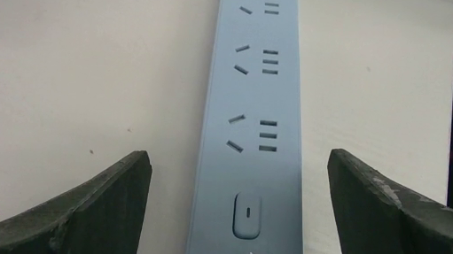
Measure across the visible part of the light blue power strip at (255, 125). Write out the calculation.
Physical span ≈ 4.3 cm
Endpoints: (203, 125), (300, 125)
Span in pixels = 300 - 203 = 97 px
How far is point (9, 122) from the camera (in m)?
0.190
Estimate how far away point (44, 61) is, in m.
0.212
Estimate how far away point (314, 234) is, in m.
0.174
